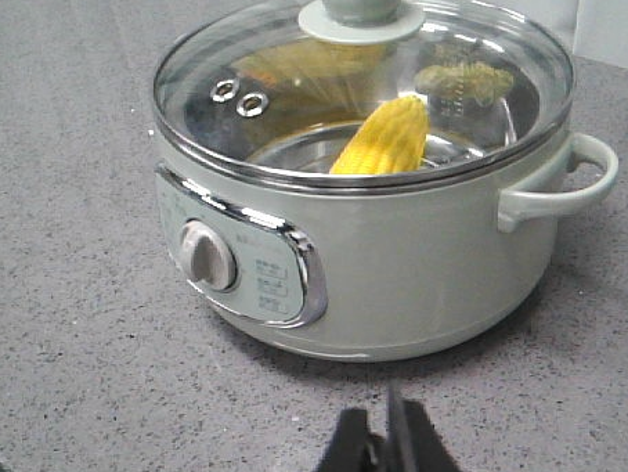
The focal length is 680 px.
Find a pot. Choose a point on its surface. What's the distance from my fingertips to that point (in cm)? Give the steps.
Where the fingertips would meet: at (387, 459), depth ≈ 11.7 cm
Pot: at (354, 267), depth ≈ 33.4 cm
Forward = object depth − fingertip depth = 33.4 − 11.7 = 21.7 cm
Right of the fingertips ≈ -1.1 cm
Down from the fingertips ≈ -3.4 cm
Distance = √(forward² + right² + down²) = √(21.7² + (-1.1)² + (-3.4)²) = 22.0 cm
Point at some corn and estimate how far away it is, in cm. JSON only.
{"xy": [389, 141], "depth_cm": 42.9}
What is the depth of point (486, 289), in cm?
36.7
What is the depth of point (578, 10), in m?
0.694
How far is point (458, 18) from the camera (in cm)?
44.9
